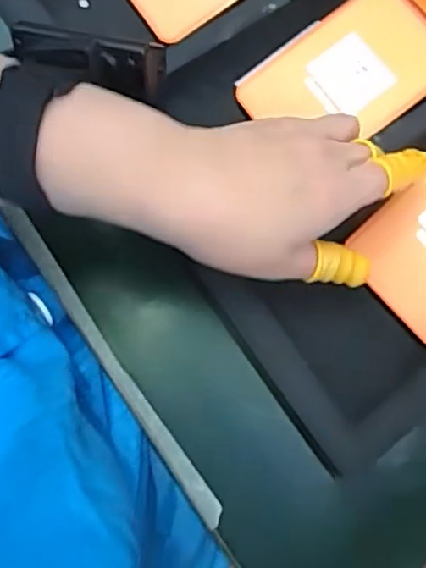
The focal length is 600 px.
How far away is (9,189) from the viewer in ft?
0.850

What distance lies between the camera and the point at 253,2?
1.150ft

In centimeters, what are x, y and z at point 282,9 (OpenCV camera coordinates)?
(4.3, -16.8, 34.8)

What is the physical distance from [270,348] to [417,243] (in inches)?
3.82

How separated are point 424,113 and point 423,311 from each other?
11.4 cm

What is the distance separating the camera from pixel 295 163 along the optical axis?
25.1cm

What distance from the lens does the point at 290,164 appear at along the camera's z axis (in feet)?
0.824

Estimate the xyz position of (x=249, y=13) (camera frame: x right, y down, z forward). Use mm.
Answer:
(23, -165, 349)

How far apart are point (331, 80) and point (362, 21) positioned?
0.135ft

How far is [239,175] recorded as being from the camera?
248 mm

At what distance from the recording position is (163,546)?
17.81 inches

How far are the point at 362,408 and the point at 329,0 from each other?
241mm

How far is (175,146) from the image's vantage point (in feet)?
0.833

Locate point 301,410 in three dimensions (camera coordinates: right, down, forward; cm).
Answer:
(4.6, 6.2, 30.2)

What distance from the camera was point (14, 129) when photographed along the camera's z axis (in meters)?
0.251

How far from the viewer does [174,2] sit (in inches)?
14.58
